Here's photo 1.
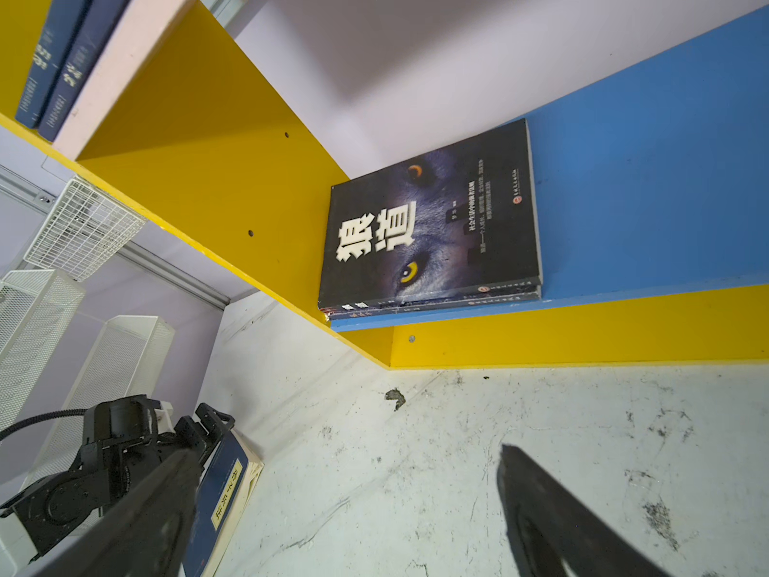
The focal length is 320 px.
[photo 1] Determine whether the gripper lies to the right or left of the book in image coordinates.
right

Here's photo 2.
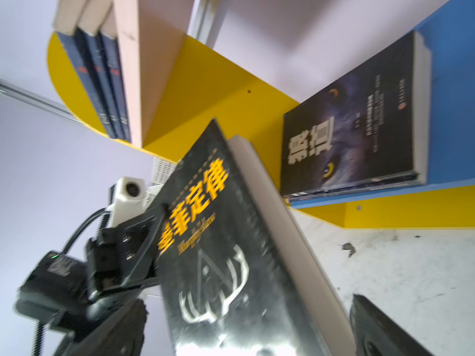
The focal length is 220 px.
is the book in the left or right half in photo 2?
right

